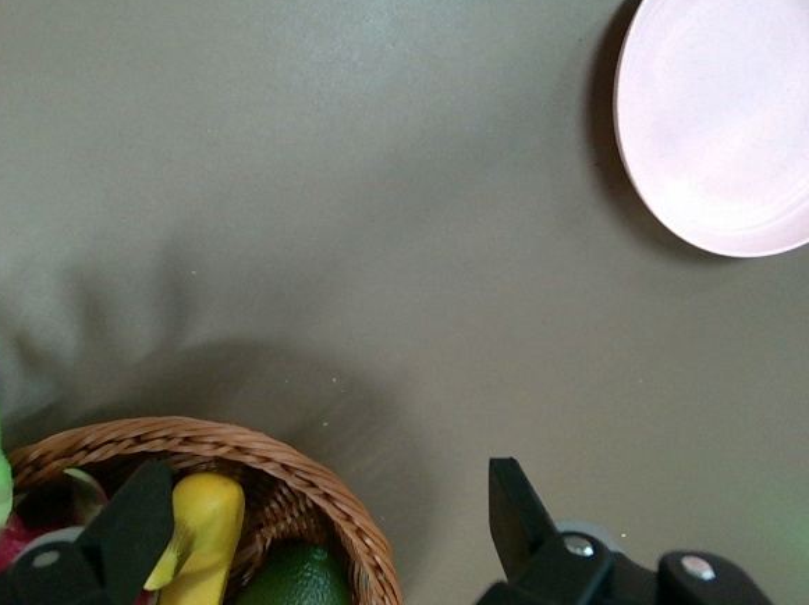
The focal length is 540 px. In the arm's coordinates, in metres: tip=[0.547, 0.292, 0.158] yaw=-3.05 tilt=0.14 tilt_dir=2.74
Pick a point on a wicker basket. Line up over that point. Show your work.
Wicker basket: at (222, 448)
Going straight down, the gripper lands at: (312, 326)
Error right in the image ≈ -0.047 m
Error up in the image ≈ -0.039 m
Image right, in the arm's axes = (cos(yaw), sin(yaw)) = (cos(-3.05), sin(-3.05)) = (-0.996, -0.091)
Image up, in the arm's axes = (-sin(yaw), cos(yaw)) = (0.091, -0.996)
Move = error right · image right + error up · image up = -0.047 · (-0.996, -0.091) + (-0.039) · (0.091, -0.996) = (0.043, 0.043) m
Goal = tip + move = (0.547, 0.292) + (0.043, 0.043) = (0.590, 0.335) m
Length of the move = √(0.043² + 0.043²) = 0.061 m
Lined up before moving (within 0.02 m)? 0.061 ≥ 0.02, so no
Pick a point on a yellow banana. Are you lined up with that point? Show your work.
Yellow banana: at (213, 506)
Going straight down, the gripper lands at: (312, 326)
Error right in the image ≈ -0.051 m
Error up in the image ≈ -0.062 m
Image right, in the arm's axes = (cos(yaw), sin(yaw)) = (cos(-3.05), sin(-3.05)) = (-0.996, -0.091)
Image up, in the arm's axes = (-sin(yaw), cos(yaw)) = (0.091, -0.996)
Move = error right · image right + error up · image up = -0.051 · (-0.996, -0.091) + (-0.062) · (0.091, -0.996) = (0.045, 0.066) m
Goal = tip + move = (0.547, 0.292) + (0.045, 0.066) = (0.592, 0.358) m
Length of the move = √(0.045² + 0.066²) = 0.080 m
Lined up (within 0.02 m)? 0.080 ≥ 0.02, so no
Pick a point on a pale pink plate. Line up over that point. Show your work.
Pale pink plate: at (712, 96)
Going straight down, the gripper lands at: (312, 326)
Error right in the image ≈ 0.250 m
Error up in the image ≈ 0.133 m
Image right, in the arm's axes = (cos(yaw), sin(yaw)) = (cos(-3.05), sin(-3.05)) = (-0.996, -0.091)
Image up, in the arm's axes = (-sin(yaw), cos(yaw)) = (0.091, -0.996)
Move = error right · image right + error up · image up = 0.250 · (-0.996, -0.091) + 0.133 · (0.091, -0.996) = (-0.237, -0.155) m
Goal = tip + move = (0.547, 0.292) + (-0.237, -0.155) = (0.310, 0.137) m
Length of the move = √((-0.237)² + (-0.155)²) = 0.283 m
Lined up before moving (within 0.02 m)? 0.283 ≥ 0.02, so no
